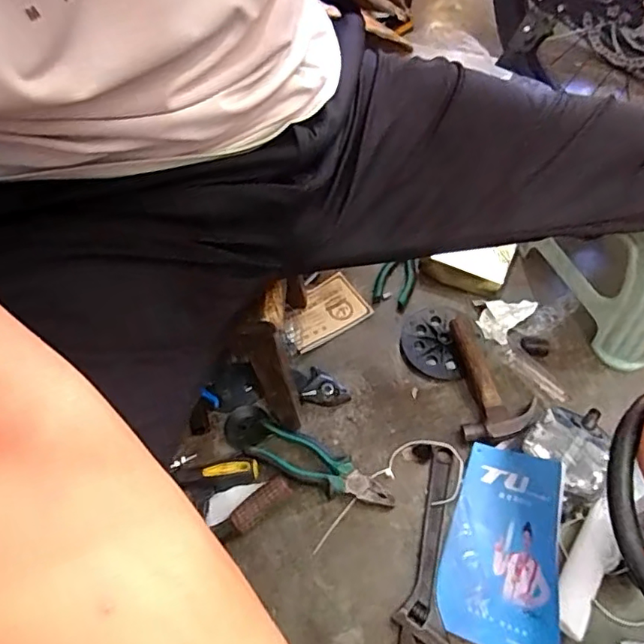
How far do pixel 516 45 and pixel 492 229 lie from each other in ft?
1.88

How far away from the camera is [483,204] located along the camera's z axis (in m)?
0.49

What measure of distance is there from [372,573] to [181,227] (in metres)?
0.45

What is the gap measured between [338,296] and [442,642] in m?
0.46

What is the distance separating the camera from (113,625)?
184 millimetres

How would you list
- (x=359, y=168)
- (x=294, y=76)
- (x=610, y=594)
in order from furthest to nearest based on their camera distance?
(x=610, y=594), (x=359, y=168), (x=294, y=76)

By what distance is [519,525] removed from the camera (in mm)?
613

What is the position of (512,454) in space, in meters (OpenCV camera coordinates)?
(0.225, 0.157, 0.646)

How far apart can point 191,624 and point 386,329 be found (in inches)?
24.69

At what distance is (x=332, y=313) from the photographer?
0.82 m

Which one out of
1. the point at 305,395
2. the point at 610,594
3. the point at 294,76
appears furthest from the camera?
the point at 305,395

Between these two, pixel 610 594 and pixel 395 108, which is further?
pixel 610 594

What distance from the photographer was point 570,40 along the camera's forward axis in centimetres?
112.2

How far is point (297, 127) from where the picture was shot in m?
0.37

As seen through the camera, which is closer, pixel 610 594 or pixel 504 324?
pixel 610 594

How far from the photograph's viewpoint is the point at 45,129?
0.28 metres

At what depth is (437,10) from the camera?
1448 mm

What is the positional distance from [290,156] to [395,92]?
0.16m

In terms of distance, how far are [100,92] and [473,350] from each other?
23.12 inches

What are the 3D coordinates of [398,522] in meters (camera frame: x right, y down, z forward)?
(0.090, 0.236, 0.647)

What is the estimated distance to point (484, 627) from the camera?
1.894ft

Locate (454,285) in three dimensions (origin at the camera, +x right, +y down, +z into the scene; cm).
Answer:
(20.2, -5.5, 82.8)

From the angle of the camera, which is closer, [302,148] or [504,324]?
[302,148]
